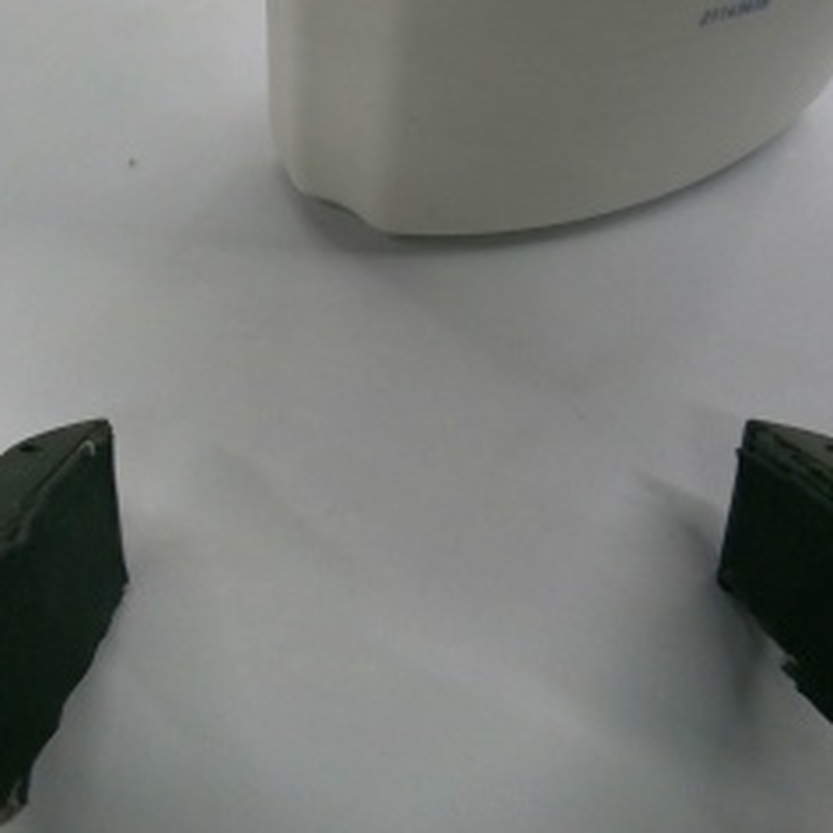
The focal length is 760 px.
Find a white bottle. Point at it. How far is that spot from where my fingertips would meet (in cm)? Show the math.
Where the fingertips would meet: pixel (415, 463), depth ≈ 11.2 cm
White bottle: pixel (484, 113), depth ≈ 10.2 cm
Forward = object depth - fingertip depth = 10.2 - 11.2 = -1.0 cm
Right of the fingertips ≈ 0.8 cm
Down from the fingertips ≈ -4.7 cm
Total distance = √(forward² + right² + down²) = √((-1.0)² + 0.8² + (-4.7)²) = 4.9 cm
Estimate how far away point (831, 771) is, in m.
0.09
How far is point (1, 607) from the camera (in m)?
0.06
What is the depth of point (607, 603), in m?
0.10
